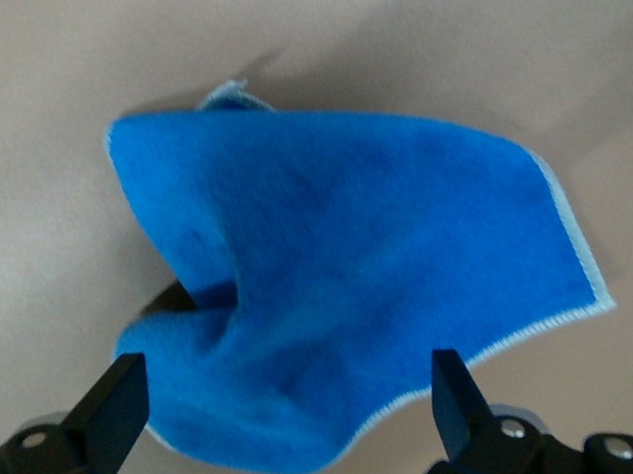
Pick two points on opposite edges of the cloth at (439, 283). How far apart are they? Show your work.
Physical span: about 18.8 cm
Opposite edges: (189, 294), (602, 277)
Span in the image = sqrt((602 - 189)^2 + (294 - 277)^2) = 413 px
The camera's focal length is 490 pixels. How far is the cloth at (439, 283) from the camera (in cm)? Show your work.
Distance = focal length * physical span / span in the image = 490 * 18.8 / 413 = 22.3 cm
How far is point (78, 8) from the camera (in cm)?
18.6
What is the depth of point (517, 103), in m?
0.202
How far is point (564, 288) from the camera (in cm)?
22.8
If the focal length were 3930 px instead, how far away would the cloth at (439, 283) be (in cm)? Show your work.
Distance = focal length * physical span / span in the image = 3930 * 18.8 / 413 = 178.9 cm
